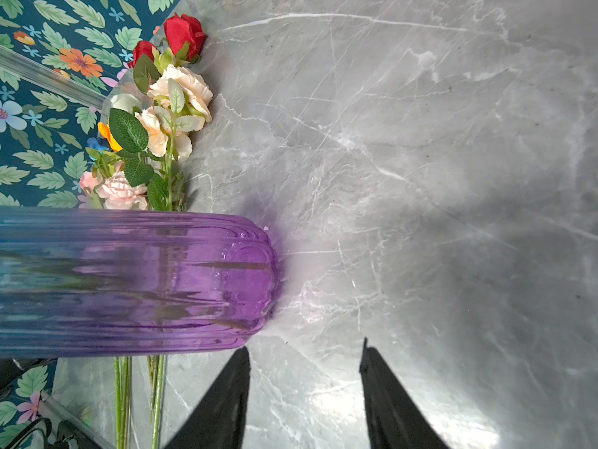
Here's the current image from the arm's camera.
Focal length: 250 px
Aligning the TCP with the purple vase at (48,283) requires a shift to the left.
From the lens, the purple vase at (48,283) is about six inches away.
